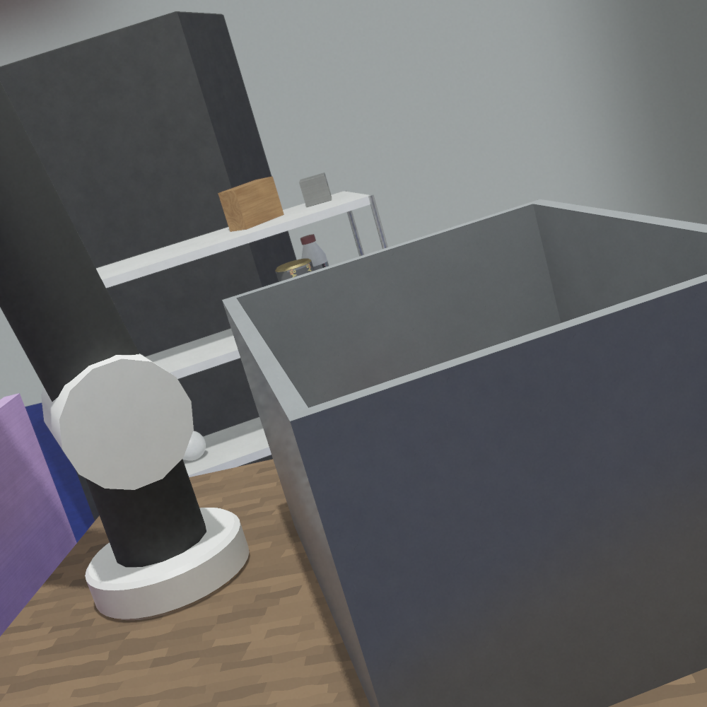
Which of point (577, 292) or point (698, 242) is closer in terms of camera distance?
point (698, 242)

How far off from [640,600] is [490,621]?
0.287ft

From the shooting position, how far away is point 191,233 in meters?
2.783

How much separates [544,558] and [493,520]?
0.124 feet

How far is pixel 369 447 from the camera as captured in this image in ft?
1.730

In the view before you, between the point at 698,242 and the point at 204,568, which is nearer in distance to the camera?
the point at 698,242

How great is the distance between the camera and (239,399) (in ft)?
9.537

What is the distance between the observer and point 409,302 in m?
0.922

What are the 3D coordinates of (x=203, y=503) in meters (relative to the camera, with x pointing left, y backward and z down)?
(0.154, -1.074, 0.155)

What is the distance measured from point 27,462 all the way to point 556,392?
781mm

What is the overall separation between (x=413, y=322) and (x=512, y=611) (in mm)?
402

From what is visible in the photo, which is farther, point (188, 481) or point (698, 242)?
point (188, 481)

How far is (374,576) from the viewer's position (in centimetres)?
54.2

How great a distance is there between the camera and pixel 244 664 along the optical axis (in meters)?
0.743

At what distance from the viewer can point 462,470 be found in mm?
540

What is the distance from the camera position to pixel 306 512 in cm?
65.0

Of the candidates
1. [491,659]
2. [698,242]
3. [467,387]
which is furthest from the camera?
[698,242]

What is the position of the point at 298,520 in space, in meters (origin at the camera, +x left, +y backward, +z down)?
(0.043, -0.816, 0.131)

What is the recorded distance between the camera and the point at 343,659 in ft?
2.341

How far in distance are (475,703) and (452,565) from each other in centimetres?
8.3

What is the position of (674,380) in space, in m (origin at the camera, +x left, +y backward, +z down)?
(-0.171, -0.555, 0.014)

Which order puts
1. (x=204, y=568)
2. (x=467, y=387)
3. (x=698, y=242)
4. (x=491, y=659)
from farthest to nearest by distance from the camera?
(x=204, y=568) > (x=698, y=242) > (x=491, y=659) > (x=467, y=387)

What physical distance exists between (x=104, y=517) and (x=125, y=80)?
2.034 m
